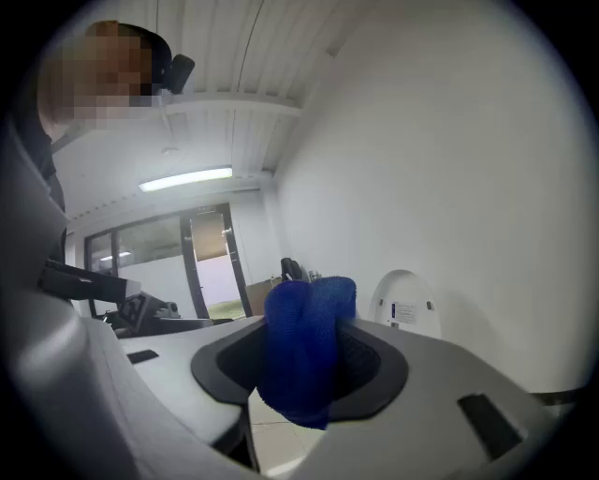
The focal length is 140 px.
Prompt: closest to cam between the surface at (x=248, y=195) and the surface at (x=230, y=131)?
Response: The surface at (x=230, y=131).

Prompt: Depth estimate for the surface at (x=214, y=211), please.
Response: Approx. 2.45 m.

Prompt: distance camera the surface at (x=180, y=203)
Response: Approx. 2.16 m.

